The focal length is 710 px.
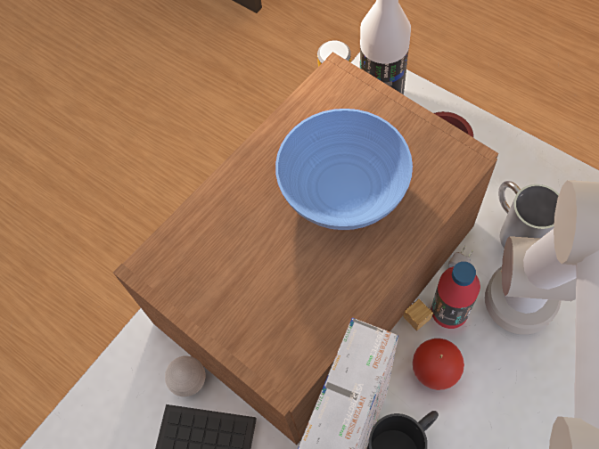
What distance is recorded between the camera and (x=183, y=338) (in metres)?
0.928

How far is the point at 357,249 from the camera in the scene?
885 millimetres

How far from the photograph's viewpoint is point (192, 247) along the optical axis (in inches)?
35.51

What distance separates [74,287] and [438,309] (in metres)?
1.261

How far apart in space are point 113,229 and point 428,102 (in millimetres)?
1132

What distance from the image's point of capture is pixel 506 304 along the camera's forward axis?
1016 mm

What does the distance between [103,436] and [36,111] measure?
1.497 metres

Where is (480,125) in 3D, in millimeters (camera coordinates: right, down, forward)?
(307, -169, 1195)

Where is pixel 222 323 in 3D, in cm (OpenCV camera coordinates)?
(-9.3, 12.0, 85.4)

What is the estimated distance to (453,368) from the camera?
0.954 m

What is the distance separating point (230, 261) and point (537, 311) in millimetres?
451

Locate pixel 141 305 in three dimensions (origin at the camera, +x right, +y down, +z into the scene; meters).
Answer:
(-0.215, 0.110, 0.970)

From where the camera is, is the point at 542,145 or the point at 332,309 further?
the point at 542,145

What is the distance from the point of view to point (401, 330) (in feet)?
3.428

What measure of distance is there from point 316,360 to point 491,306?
32.6 centimetres

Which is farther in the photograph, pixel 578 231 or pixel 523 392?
pixel 523 392

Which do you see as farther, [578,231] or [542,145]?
[542,145]

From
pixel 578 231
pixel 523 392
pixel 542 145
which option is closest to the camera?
pixel 578 231

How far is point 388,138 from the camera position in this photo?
0.908 meters

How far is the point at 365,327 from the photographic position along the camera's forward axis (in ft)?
2.482

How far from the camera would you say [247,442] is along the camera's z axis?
97.5 centimetres

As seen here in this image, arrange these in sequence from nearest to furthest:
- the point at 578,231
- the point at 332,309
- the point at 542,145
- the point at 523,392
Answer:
the point at 578,231, the point at 332,309, the point at 523,392, the point at 542,145

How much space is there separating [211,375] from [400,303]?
0.296 metres
